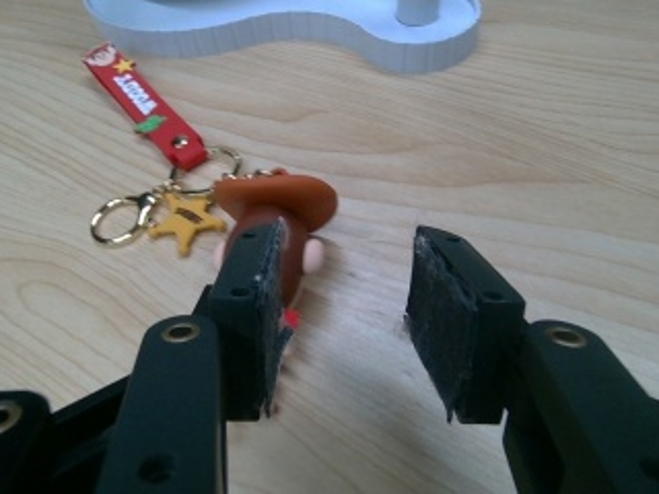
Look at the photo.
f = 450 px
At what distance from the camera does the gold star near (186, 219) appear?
It's 170mm away.
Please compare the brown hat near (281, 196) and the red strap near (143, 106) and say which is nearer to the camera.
It looks like the brown hat is nearer.
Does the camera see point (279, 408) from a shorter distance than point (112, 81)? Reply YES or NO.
YES
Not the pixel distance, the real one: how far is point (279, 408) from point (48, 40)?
My estimate is 272mm.
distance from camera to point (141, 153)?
It's 197mm away.
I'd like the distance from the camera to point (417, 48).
Its depth is about 202mm.
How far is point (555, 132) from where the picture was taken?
182mm, roughly.
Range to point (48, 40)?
Somewhere near 266mm.
